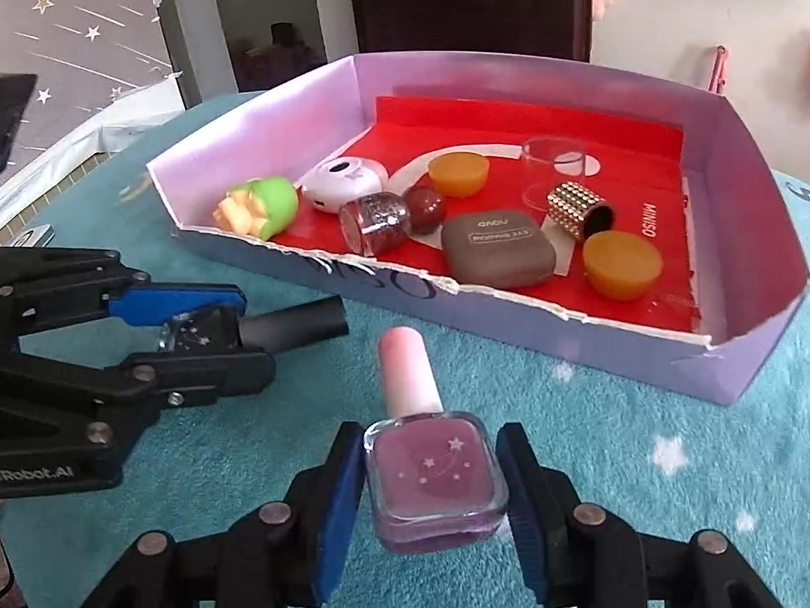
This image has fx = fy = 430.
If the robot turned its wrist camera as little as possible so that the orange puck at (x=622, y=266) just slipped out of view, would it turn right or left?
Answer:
left
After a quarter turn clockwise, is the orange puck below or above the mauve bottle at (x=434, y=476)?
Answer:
below
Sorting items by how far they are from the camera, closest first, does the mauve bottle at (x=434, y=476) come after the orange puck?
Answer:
no
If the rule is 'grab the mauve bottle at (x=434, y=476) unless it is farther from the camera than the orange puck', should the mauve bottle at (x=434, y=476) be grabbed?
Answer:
yes
